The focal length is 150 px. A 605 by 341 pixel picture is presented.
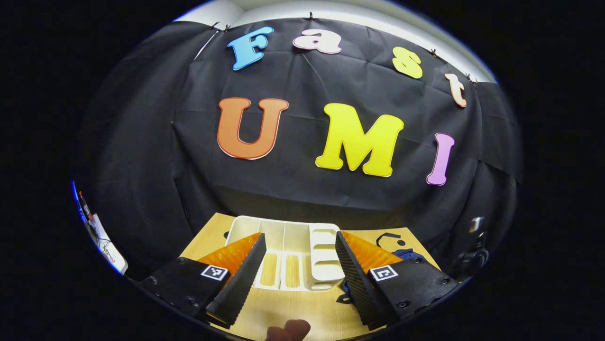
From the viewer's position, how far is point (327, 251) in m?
0.361

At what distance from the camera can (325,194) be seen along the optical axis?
0.595m

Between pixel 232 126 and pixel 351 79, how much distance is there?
0.507m

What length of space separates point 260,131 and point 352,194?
462 millimetres

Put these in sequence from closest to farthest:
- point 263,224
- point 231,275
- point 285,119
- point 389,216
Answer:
point 231,275 < point 263,224 < point 285,119 < point 389,216

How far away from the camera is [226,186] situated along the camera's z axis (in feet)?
1.946

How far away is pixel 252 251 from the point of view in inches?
3.98

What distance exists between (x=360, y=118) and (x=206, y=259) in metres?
0.587

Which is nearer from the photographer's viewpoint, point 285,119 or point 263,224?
point 263,224

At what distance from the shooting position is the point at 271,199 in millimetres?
609

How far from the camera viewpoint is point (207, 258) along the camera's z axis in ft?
0.253

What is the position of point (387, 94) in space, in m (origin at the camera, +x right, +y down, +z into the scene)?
(0.340, -0.347, 0.459)

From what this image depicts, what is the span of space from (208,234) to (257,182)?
0.340m

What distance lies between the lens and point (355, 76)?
0.452 metres

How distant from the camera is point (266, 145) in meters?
0.540

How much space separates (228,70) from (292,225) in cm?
74.8

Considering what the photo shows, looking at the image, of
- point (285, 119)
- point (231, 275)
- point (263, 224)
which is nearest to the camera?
point (231, 275)

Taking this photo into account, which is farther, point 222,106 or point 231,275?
point 222,106

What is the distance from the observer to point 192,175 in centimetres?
58.4

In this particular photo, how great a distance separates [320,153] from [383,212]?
0.438 metres

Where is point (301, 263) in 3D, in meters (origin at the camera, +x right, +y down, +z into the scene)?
(-0.002, 0.374, 0.439)

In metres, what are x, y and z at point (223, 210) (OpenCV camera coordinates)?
(-0.394, 0.223, 0.656)

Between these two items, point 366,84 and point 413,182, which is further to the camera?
point 413,182
